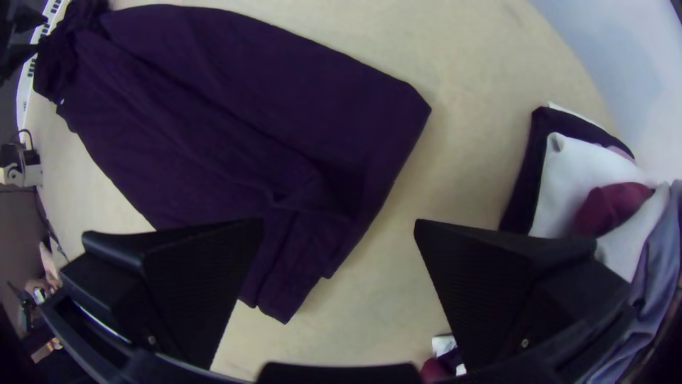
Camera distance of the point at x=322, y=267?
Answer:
6.8 in or so.
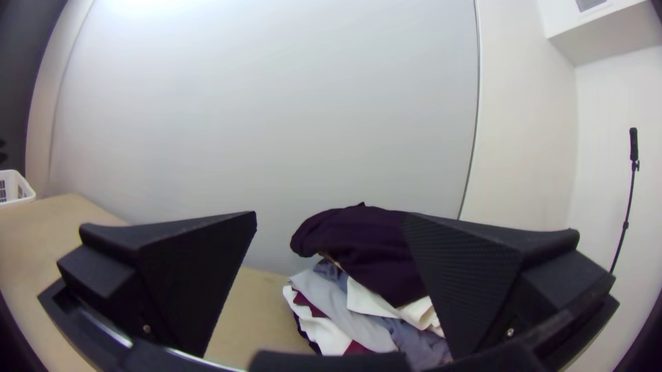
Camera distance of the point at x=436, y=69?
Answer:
28.1 in or so.
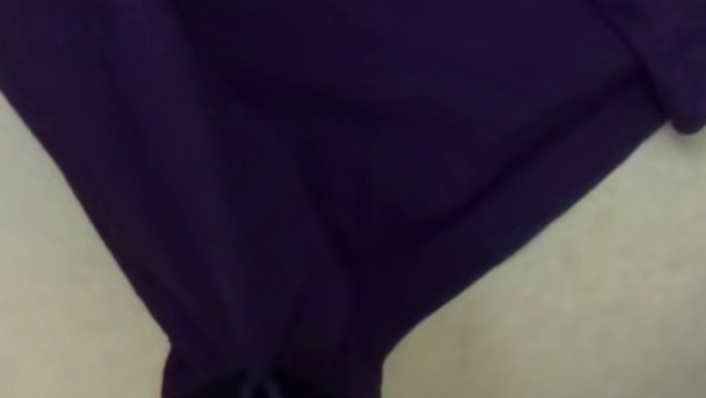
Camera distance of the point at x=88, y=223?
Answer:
7.2 in or so.
